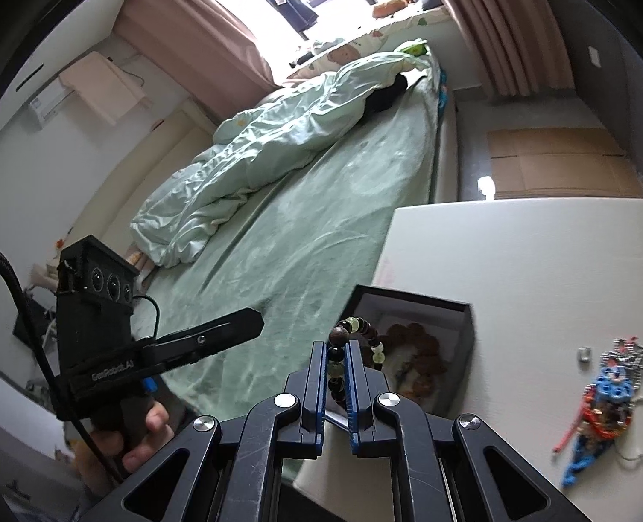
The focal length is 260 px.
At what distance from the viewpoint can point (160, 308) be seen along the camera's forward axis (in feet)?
2.406

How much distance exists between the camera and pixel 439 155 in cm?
63.7

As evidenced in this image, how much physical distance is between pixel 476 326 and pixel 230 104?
2283mm

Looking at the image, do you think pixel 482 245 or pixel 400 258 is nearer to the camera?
pixel 482 245

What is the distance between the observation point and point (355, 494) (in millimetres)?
153

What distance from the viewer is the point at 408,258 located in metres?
0.280

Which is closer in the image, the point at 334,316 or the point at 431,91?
the point at 334,316

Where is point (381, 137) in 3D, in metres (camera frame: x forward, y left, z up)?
(0.506, -0.123, 0.263)

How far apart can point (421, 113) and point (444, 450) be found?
0.686 m

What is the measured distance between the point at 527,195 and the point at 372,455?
0.955 metres

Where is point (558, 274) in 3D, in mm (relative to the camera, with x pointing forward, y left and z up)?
(162, -210, -6)

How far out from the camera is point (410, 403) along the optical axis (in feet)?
0.230

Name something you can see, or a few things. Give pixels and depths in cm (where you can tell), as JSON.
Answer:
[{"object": "box", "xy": [462, 330], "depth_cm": 14.6}, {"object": "small silver ring", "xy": [583, 355]}, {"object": "table", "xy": [543, 262], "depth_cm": 17.8}, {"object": "colourful beaded keychain", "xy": [603, 403]}]

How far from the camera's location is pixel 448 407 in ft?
0.519

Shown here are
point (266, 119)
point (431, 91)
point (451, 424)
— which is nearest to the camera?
point (451, 424)

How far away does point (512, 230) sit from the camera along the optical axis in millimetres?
217

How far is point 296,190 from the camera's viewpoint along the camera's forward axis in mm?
572

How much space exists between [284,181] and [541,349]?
2.067 ft
